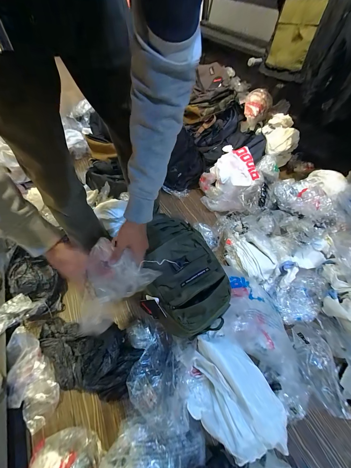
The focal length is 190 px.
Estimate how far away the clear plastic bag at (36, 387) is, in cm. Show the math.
Endpoints: (33, 333), (32, 435)
True size ≈ 32.1 cm
Size in pixels = √((33 - 32)² + (435 - 333)²) = 102 px
Depth = focal length · true size / size in pixels = 190 · 32.1 / 102 = 59.8 cm
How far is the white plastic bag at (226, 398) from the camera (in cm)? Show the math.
Endpoints: (204, 335), (284, 454)
True size ≈ 39.6 cm
Size in pixels = √((284 - 204)² + (454 - 335)²) = 143 px
Depth = focal length · true size / size in pixels = 190 · 39.6 / 143 = 52.6 cm
